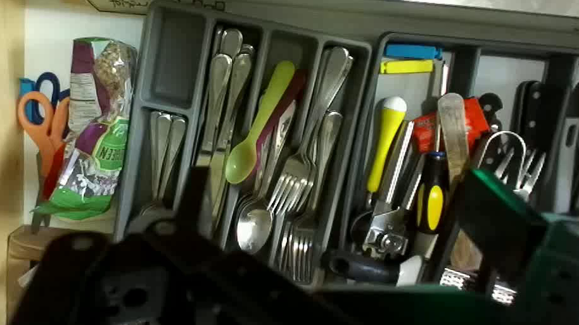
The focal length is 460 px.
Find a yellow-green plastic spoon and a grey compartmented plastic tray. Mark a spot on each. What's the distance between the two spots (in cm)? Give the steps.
Yellow-green plastic spoon: at (240, 164), depth ≈ 56.0 cm
Grey compartmented plastic tray: at (178, 26), depth ≈ 54.2 cm
Difference in the image plane ≈ 17.7 cm
Depth difference = 56.0 - 54.2 = 1.8 cm
Distance = sqrt(difference in the image plane^2 + depth difference^2) = sqrt(17.7^2 + 1.8^2) = 17.8 cm
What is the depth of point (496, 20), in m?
0.483
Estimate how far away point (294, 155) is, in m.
0.565
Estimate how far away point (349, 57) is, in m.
0.536
